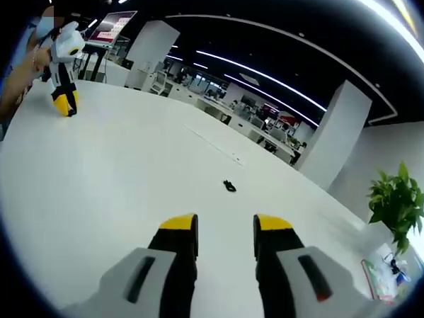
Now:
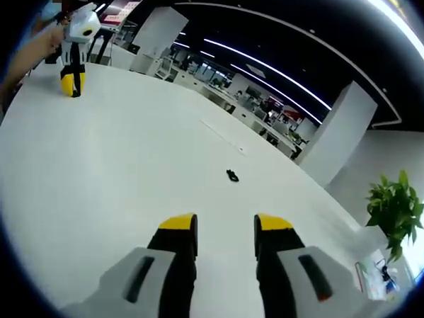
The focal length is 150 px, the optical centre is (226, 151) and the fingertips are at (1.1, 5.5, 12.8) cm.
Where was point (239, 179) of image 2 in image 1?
[236, 189]
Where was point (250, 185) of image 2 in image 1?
[248, 193]
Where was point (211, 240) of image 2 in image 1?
[210, 245]
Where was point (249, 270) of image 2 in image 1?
[248, 272]
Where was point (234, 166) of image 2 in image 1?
[231, 176]
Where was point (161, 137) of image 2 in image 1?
[157, 152]
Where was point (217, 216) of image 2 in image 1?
[215, 224]
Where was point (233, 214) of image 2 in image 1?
[231, 222]
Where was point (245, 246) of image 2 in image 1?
[244, 248]
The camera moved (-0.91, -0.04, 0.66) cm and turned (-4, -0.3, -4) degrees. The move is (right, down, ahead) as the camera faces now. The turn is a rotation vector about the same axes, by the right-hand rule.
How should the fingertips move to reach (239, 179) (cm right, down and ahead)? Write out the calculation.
Match in image 1: (236, 189)
Lens distortion: small
With the camera's turn undone = (236, 189) rotated by (4, 0.3, 4) degrees = (234, 179)
Parallax in x = 234 - 239 = -5 px, too small to triangulate
Depth by eye ≈ 32.2 cm
Right of the camera ≈ 2.9 cm
Down from the camera ≈ 6.2 cm
From the fingertips = (right, down, depth) - fingertips = (2.9, 6.2, 32.2) - (1.1, 5.5, 12.8) = (1.8, 0.7, 19.4) cm
Is that point where the fingertips would close? no
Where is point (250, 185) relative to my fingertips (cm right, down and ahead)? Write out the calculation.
Match in image 1: (248, 193)
Lens distortion: small
With the camera's turn undone = (248, 193) rotated by (4, 0.3, 4) degrees = (246, 183)
Parallax in x = 246 - 250 = -4 px, too small to triangulate
Depth by eye ≈ 33.3 cm
Right of the camera ≈ 5.5 cm
Down from the camera ≈ 7.8 cm
From the fingertips = (right, down, depth) - fingertips = (5.5, 7.8, 33.3) - (1.1, 5.5, 12.8) = (4.4, 2.3, 20.5) cm
Is that point where the fingertips would close? no
